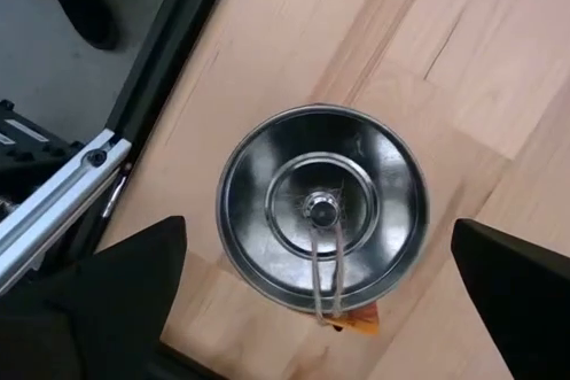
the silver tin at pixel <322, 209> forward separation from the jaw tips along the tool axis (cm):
2
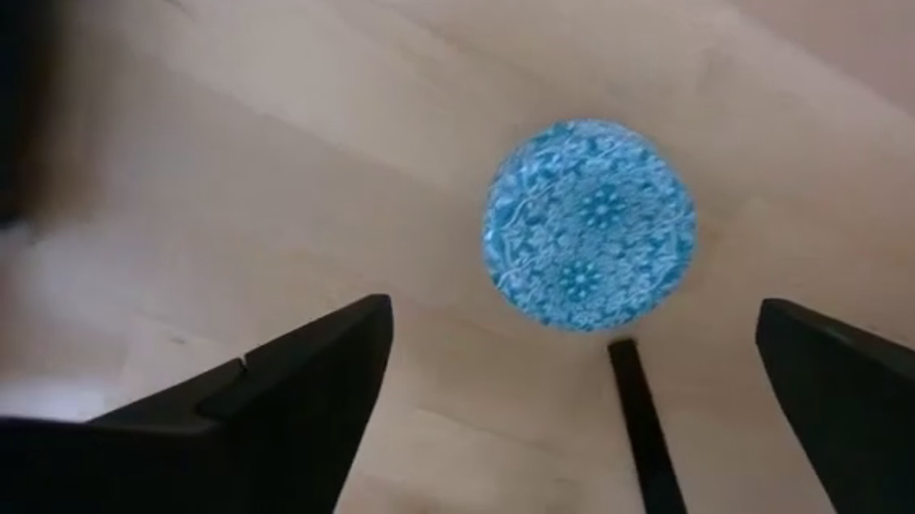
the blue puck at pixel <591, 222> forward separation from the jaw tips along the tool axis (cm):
4
